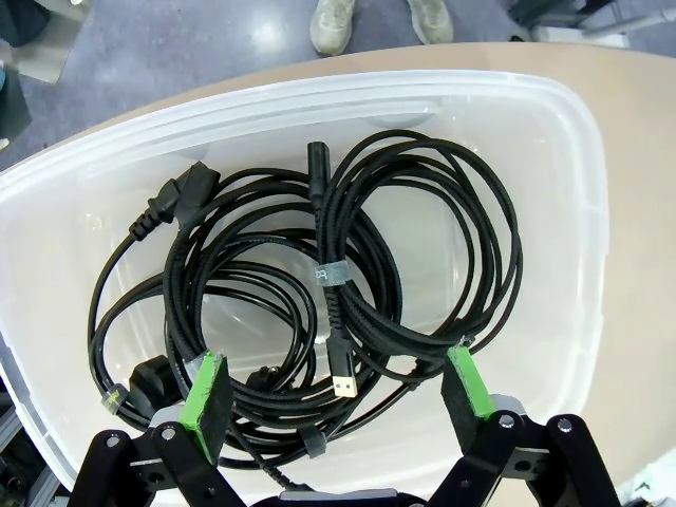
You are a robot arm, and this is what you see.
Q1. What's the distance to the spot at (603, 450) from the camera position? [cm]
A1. 37.0 cm

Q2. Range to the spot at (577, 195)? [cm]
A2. 16.0 cm

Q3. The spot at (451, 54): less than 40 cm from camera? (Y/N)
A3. Y

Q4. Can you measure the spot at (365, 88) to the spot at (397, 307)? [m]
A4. 0.135 m

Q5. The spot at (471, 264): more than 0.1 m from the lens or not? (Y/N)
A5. Y

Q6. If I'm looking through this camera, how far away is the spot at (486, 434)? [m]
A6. 0.085 m

